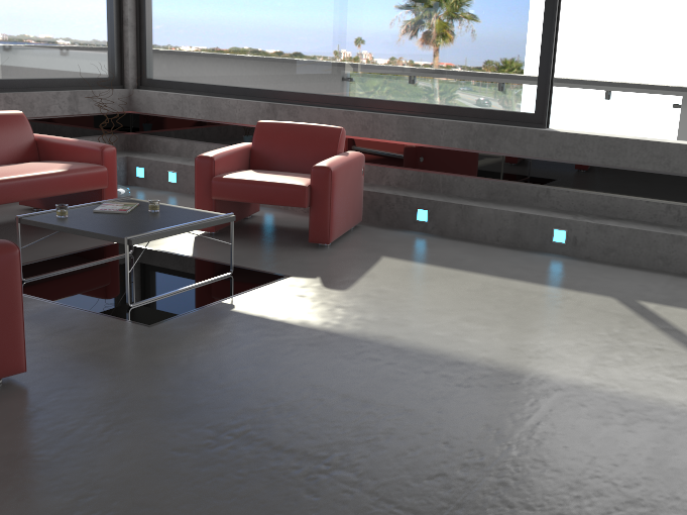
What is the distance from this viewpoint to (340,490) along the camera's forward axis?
133 inches

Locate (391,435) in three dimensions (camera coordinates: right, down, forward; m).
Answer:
(0.21, 0.77, 3.84)

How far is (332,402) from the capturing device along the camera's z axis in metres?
4.18

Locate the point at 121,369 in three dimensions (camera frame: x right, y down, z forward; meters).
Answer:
(-1.10, 0.55, 4.50)

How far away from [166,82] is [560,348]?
20.4 ft

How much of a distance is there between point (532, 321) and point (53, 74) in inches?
235

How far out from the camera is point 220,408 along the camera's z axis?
4070mm

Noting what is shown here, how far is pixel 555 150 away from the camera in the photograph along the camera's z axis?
7.59 metres

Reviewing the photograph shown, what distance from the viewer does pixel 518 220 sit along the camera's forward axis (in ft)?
24.5

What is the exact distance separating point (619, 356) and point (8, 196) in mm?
4492

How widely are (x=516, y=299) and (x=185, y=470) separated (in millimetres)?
3102

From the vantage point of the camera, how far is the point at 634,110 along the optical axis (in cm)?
955

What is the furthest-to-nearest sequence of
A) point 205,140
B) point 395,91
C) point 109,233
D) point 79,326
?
point 205,140
point 395,91
point 109,233
point 79,326

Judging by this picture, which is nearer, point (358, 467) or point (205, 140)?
point (358, 467)

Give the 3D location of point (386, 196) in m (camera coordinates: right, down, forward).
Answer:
(0.39, -0.55, 8.08)

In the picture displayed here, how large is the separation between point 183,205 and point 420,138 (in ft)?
7.74

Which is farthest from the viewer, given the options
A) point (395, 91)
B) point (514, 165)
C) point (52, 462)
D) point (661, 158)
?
point (395, 91)

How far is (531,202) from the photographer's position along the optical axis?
779 cm

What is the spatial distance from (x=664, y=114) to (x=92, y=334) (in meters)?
6.80

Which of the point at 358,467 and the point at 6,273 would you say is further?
the point at 6,273

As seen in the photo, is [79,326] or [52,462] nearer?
[52,462]

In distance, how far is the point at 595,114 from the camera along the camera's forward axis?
9.77 m

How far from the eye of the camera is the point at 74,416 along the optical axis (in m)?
3.94
